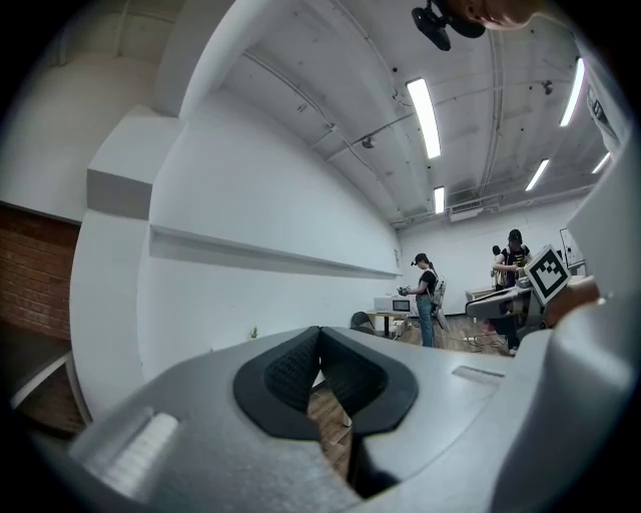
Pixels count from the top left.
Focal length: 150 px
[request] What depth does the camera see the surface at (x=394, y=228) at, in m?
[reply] about 4.870 m
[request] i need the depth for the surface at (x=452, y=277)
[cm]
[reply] about 387.4 cm
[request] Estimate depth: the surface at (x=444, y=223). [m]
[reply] about 4.217 m
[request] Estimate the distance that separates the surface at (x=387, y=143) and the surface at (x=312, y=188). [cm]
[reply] about 164.8 cm
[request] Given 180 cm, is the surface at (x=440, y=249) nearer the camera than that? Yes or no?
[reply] no
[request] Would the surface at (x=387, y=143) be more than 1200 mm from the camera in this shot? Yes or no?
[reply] yes
